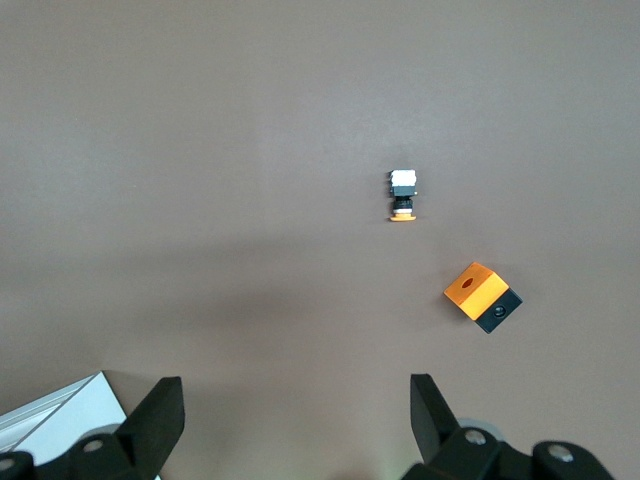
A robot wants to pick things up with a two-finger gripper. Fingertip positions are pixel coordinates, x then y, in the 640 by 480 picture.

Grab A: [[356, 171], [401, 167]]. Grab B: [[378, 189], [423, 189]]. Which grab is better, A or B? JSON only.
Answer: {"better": "B", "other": "finger_hits_object"}

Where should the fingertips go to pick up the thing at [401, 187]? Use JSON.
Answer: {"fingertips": [[384, 196], [419, 194]]}

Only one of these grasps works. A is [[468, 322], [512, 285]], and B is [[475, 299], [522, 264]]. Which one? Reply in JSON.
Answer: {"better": "A", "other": "finger_hits_object"}

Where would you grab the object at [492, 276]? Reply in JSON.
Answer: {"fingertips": [[462, 318], [504, 276]]}

